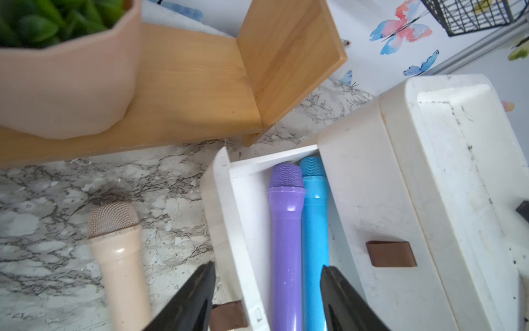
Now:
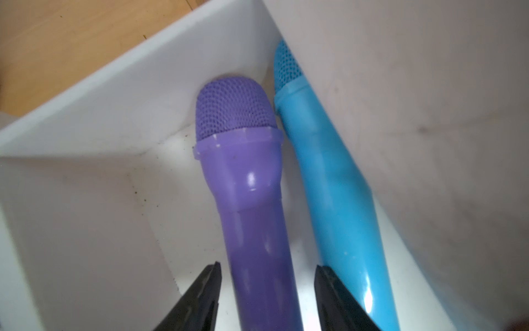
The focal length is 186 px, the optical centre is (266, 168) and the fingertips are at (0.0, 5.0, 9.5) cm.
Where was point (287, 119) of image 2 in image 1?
[307, 188]
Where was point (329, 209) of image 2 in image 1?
[314, 226]
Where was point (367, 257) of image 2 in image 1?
[325, 246]
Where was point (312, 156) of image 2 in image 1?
[313, 205]
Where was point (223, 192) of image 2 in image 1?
[282, 209]
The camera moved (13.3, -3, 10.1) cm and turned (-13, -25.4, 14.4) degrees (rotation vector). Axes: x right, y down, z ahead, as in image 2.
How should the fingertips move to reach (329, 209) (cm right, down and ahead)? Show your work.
Match in image 1: (314, 226)
Lens distortion: small
Without the rotation = (314, 226) rotated by (13, 25.4, -14.4) degrees = (428, 162)
Disparity in x = 428 − 329 = 99 px
Pixels from centre = 428 − 266 = 162 px
Depth = (focal length × move right − pixels from centre × move ahead) ÷ disparity = (186 × 13.3 − 162 × 10.1) ÷ 99 = (2473.8 − 1636.2) ÷ 99 = 837.6 ÷ 99 = 8.5 cm
Right of the camera ≈ 2.8 cm
Down from the camera ≈ 1.7 cm
From the fingertips = (right, down, depth) − fingertips = (2.8, 1.7, 8.5) − (0.0, 5.0, 9.5) = (2.8, -3.3, -1.0) cm
Is that point where the fingertips would close? no
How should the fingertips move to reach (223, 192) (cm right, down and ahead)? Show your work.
Match in image 1: (282, 209)
Lens distortion: small
Without the rotation = (282, 209) rotated by (13, 25.4, -14.4) degrees = (379, 151)
Disparity in x = 379 − 223 = 156 px
Pixels from centre = 379 − 266 = 113 px
Depth = (focal length × move right − pixels from centre × move ahead) ÷ disparity = (186 × 13.3 − 113 × 10.1) ÷ 156 = (2473.8 − 1141.3) ÷ 156 = 1332.5 ÷ 156 = 8.5 cm
Right of the camera = (x − centre x) × depth ÷ focal length = (223 − 266) × 8.5 ÷ 186 = -2.0 cm
Down from the camera = (y − centre y) × depth ÷ focal length = (192 − 168) × 8.5 ÷ 186 = 1.1 cm
From the fingertips = (right, down, depth) − fingertips = (-2.0, 1.1, 8.5) − (0.0, 5.0, 9.5) = (-2.0, -3.9, -1.0) cm
Is that point where the fingertips would close? no
